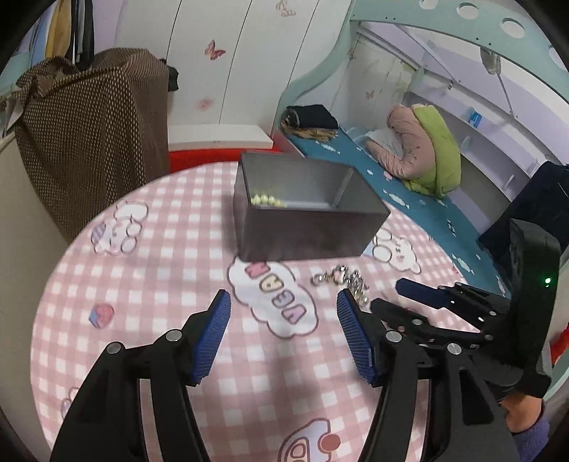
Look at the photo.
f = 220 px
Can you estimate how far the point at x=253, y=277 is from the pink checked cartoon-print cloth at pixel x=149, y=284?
The straight-line distance between the pink checked cartoon-print cloth at pixel x=149, y=284 and the point at x=253, y=277 is 9.6cm.
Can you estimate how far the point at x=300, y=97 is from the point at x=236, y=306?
The straight-line distance between the point at x=236, y=306 and the point at x=300, y=97 is 155.5cm.
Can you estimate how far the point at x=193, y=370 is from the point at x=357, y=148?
The straight-line distance between the point at x=357, y=148 and the point at x=193, y=370 is 164.5cm.
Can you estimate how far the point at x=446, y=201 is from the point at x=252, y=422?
The straight-line distance between the point at x=252, y=422 and the point at x=446, y=201 is 182.1cm.
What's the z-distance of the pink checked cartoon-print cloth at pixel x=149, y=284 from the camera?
Along the camera's viewing axis, the pink checked cartoon-print cloth at pixel x=149, y=284 is 16.3cm out.
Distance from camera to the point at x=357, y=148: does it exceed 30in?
Yep
